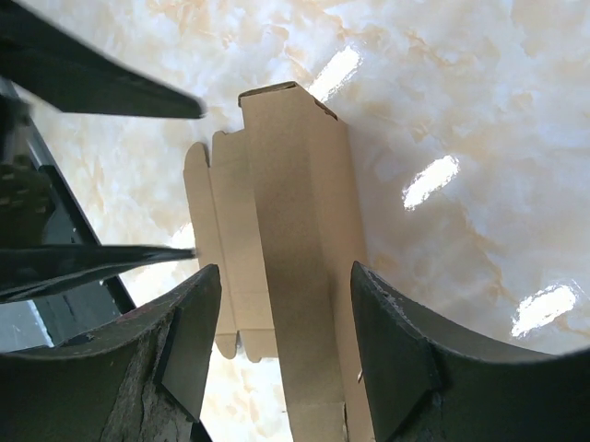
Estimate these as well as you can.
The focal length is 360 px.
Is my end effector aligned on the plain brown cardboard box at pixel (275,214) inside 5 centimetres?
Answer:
Yes
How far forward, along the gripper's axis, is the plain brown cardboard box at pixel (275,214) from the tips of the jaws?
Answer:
Looks like 0.5 inches.
